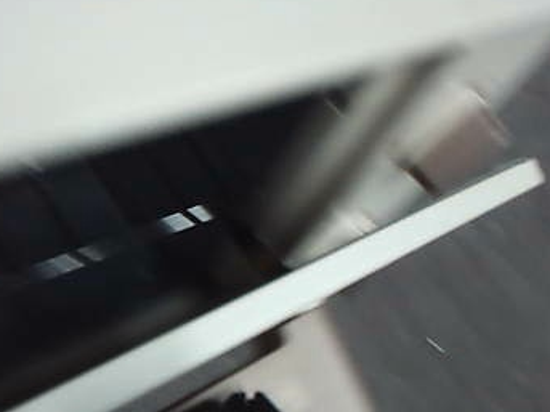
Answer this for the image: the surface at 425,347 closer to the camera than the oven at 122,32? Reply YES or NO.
NO.
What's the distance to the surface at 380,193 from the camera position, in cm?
28.3 cm.
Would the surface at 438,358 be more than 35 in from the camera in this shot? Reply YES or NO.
NO.
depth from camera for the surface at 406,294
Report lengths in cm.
41.0 cm.
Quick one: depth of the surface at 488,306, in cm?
42.8 cm.
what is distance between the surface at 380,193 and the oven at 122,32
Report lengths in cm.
16.2 cm.
